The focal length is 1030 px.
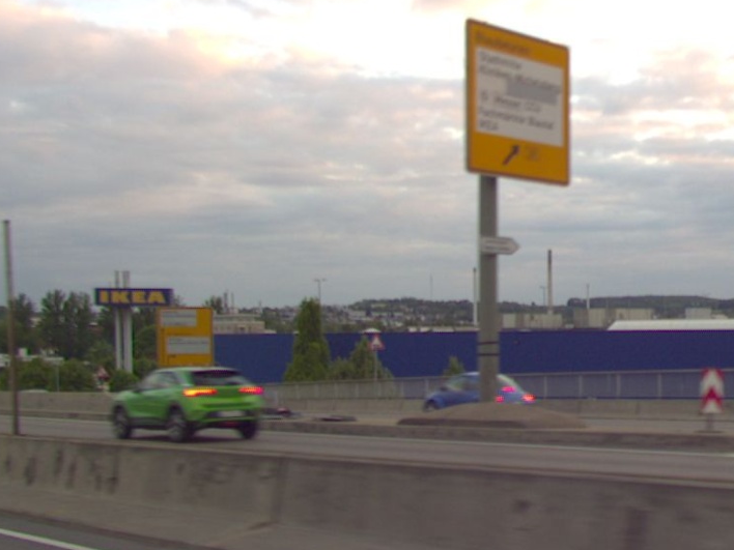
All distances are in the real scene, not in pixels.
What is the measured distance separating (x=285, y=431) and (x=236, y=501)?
10.6 meters

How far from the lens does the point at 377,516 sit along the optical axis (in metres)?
8.43

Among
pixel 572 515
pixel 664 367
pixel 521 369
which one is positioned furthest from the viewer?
pixel 521 369

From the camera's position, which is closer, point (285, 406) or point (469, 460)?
point (469, 460)

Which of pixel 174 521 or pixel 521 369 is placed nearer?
pixel 174 521

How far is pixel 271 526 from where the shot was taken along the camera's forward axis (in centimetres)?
958

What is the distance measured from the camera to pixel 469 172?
2098 cm

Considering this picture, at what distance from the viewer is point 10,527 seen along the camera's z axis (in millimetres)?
12453

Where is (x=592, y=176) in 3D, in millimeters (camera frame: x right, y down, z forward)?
(4929, -2128, 22408)

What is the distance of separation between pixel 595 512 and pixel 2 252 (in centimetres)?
1079

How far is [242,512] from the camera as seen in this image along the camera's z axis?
10049 mm

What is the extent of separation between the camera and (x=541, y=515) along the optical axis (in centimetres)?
701

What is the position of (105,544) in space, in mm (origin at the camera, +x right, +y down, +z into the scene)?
(-2465, 2542, 10524)

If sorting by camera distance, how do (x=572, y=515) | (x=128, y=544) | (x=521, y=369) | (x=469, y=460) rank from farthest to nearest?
(x=521, y=369), (x=469, y=460), (x=128, y=544), (x=572, y=515)

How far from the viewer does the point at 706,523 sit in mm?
5931

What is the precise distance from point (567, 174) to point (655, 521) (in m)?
16.9

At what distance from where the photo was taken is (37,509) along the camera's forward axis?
44.0ft

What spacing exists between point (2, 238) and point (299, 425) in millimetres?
7364

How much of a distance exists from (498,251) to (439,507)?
14.0 meters

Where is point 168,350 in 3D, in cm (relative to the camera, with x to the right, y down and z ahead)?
(-1132, 443, 6445)

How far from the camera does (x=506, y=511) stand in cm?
734

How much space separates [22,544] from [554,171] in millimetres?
14217

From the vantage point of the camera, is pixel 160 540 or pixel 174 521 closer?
pixel 160 540
